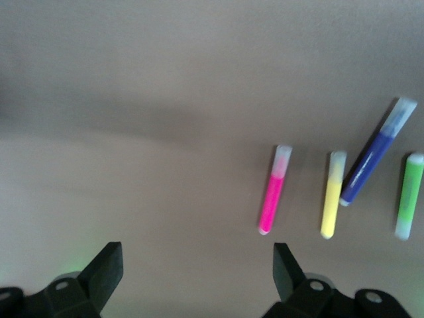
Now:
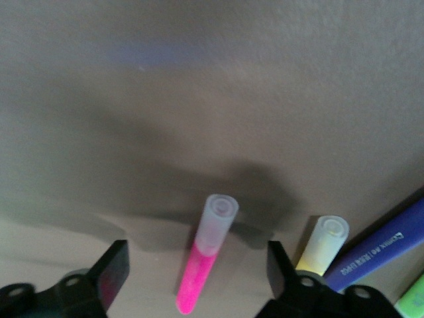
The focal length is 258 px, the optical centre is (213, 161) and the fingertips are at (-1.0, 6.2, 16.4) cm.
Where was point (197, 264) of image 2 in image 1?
[274, 186]
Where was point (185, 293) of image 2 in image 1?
[269, 209]
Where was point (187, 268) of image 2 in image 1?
[268, 189]
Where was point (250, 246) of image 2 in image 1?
[301, 171]
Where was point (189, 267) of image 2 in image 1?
[269, 189]
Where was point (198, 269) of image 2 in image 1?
[274, 189]
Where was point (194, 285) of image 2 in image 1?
[272, 203]
